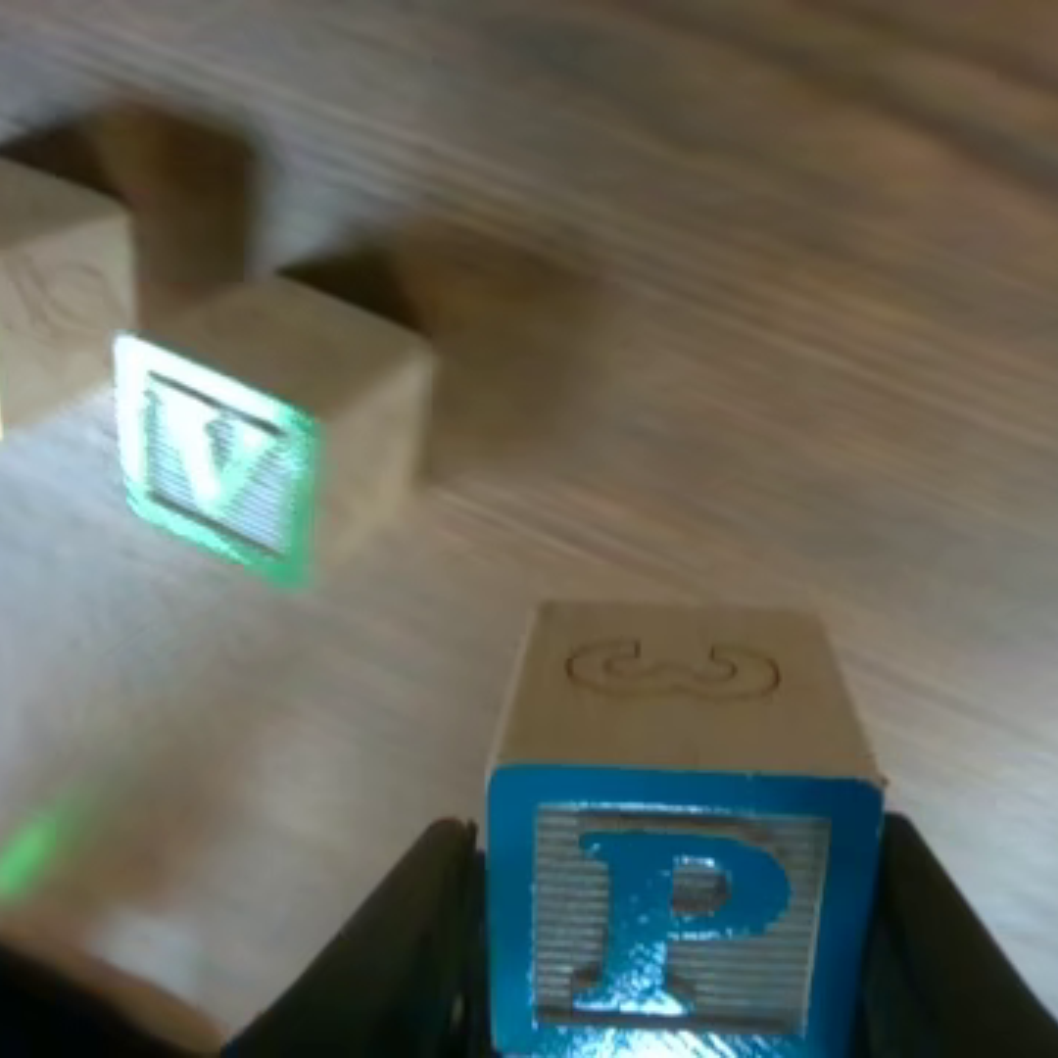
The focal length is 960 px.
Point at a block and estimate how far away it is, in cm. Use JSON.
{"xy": [683, 774], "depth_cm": 7.2}
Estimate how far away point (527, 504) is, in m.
0.154
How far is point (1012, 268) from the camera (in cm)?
11.4
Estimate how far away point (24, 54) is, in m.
0.143
